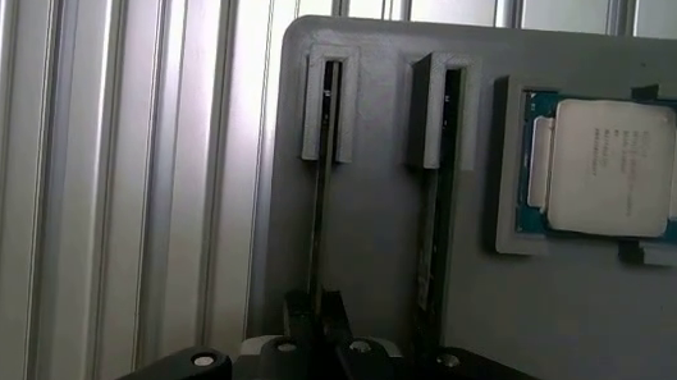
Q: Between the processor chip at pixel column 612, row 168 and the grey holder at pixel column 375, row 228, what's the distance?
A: roughly 76 mm
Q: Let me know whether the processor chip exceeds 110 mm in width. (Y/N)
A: N
